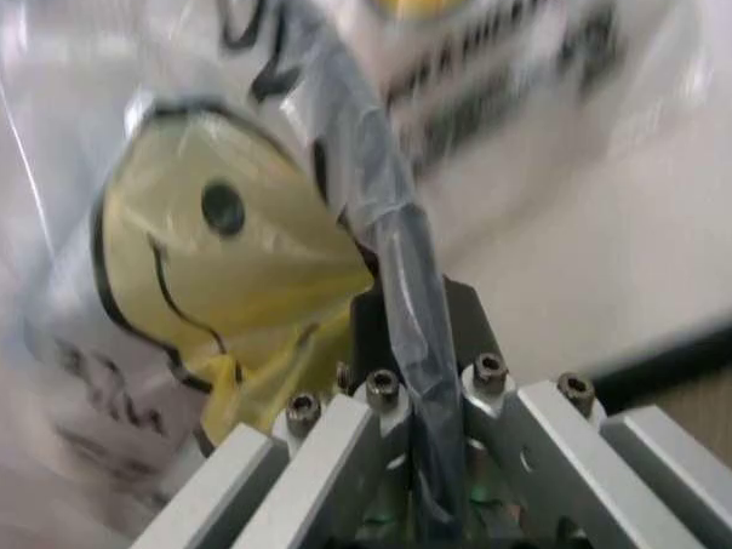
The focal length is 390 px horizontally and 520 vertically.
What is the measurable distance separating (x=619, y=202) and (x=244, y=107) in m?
0.35

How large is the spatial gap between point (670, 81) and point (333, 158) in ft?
1.11

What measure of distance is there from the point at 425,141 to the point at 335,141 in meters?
0.25

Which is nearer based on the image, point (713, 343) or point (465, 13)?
point (465, 13)

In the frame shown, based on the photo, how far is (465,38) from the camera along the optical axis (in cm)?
31.1

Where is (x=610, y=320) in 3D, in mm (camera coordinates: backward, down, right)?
(-397, 35, 248)

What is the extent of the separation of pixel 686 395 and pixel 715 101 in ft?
0.72

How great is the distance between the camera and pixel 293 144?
12.0cm

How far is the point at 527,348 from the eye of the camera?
42.0cm

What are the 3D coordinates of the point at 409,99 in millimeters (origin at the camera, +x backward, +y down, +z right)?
(-330, -110, 36)

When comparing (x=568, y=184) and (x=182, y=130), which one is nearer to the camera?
(x=182, y=130)

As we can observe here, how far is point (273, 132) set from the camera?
0.402 feet

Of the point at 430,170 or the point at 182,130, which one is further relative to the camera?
the point at 430,170

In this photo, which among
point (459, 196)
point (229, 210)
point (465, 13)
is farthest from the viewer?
point (459, 196)

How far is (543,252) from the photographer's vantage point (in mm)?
380

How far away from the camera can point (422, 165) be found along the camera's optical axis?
0.35m

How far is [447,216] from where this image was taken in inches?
14.49

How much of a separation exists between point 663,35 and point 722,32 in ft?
0.15

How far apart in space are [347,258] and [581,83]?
0.28 meters

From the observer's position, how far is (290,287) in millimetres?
134

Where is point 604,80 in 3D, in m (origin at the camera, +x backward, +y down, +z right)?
(-0.312, -0.116, 0.190)

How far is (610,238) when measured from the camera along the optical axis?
368 mm

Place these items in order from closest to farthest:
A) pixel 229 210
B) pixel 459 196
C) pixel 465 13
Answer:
pixel 229 210, pixel 465 13, pixel 459 196
